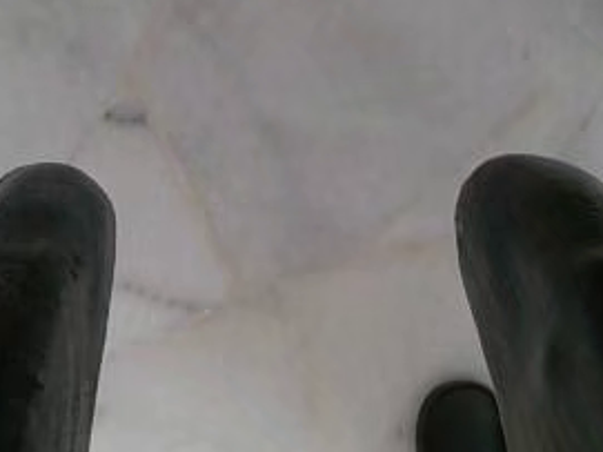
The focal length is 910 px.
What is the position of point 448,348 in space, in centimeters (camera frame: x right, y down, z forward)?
(10.3, 8.7, 66.3)

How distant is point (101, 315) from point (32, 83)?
0.612 metres

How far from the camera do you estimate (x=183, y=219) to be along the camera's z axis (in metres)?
0.660

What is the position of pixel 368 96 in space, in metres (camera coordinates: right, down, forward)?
(0.048, -0.095, 0.664)

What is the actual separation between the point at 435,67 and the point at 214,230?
0.200 m

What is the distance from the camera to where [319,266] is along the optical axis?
2.171ft

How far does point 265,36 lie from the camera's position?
2.179 ft

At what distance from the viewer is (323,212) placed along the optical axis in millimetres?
661

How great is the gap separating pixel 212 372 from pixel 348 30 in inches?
10.61

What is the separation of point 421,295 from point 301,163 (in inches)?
5.02

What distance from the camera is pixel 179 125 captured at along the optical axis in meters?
0.663

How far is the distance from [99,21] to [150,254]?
18.1 centimetres

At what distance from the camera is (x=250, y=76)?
664mm

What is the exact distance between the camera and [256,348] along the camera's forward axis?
0.662 meters

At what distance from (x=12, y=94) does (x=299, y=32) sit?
0.221m

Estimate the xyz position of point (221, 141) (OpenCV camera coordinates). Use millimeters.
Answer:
(-60, -62, 662)

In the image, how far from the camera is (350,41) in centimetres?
66.4

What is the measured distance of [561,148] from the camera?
0.667 metres
